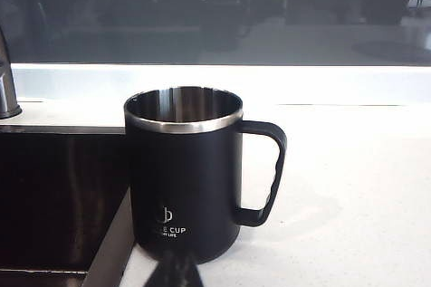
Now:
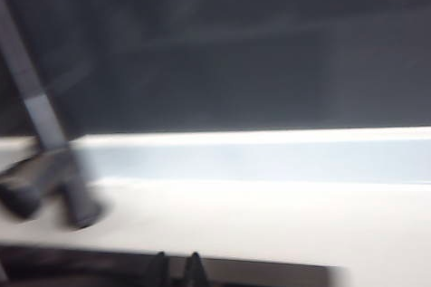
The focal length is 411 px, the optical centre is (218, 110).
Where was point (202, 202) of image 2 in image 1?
[96, 110]
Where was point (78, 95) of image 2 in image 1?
[9, 28]
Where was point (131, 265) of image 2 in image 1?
[44, 130]
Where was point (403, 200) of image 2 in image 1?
hidden
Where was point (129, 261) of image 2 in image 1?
[42, 129]
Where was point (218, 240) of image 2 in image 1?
[106, 123]
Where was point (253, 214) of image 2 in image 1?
hidden
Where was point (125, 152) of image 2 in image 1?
[40, 75]
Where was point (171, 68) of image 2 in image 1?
[84, 16]
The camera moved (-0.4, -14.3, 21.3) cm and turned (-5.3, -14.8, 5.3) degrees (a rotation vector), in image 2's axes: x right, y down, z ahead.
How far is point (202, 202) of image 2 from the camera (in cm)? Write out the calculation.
Match in image 1: (96, 110)
Lens distortion: small
Corrected for the turn = (96, 110) rotated by (5.3, 14.8, -5.3) degrees = (204, 79)
Shift in y = 79 − 202 = -123 px
Pixels from centre = 79 − 110 = -31 px
Depth = (focal length × move down − pixels from centre × move ahead) ÷ shift = (411 × (-14.3) − (-31) × 21.3) ÷ (-123) = (-5877.3 − (-660.3)) ÷ (-123) = -5217 ÷ (-123) = 42.4 cm
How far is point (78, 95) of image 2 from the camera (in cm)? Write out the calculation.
Match in image 1: (9, 28)
Lens distortion: small
Corrected for the turn = (9, 28) rotated by (5.3, 14.8, -5.3) degrees = (119, 11)
Shift in y = 11 − 95 = -84 px
Pixels from centre = 11 − 110 = -99 px
Depth = (focal length × move down − pixels from centre × move ahead) ÷ shift = (411 × (-14.3) − (-99) × 21.3) ÷ (-84) = (-5877.3 − (-2108.7)) ÷ (-84) = -3768.6 ÷ (-84) = 44.9 cm
